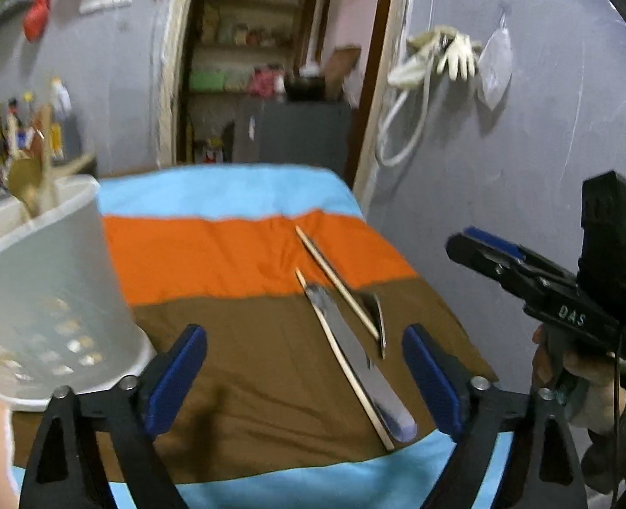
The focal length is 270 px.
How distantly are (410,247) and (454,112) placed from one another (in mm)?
520

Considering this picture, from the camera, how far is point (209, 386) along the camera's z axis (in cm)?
15.0

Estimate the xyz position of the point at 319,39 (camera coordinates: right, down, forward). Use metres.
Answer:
(0.069, -1.546, 1.455)

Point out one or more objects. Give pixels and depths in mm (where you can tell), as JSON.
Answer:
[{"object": "fork", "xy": [377, 316], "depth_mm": 230}, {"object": "white utensil holder", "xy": [36, 296]}, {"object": "steel knife", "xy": [359, 359], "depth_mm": 192}]

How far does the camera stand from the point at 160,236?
0.276m

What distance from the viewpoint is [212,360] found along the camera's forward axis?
6.63 inches

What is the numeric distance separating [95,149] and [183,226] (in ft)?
1.931

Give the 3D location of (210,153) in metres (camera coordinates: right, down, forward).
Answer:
(-0.678, -0.674, 1.597)

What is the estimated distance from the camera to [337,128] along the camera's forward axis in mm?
1202

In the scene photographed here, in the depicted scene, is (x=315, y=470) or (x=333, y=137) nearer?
(x=315, y=470)

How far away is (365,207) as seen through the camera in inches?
41.40

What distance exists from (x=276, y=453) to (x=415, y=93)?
100.4 centimetres

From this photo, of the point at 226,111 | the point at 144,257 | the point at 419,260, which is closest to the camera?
the point at 144,257

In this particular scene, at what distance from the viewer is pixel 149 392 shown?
2.42 inches

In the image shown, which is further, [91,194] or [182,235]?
[182,235]

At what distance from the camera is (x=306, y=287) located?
0.833 feet

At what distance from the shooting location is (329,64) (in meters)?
1.265

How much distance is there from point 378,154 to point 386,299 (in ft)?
2.123
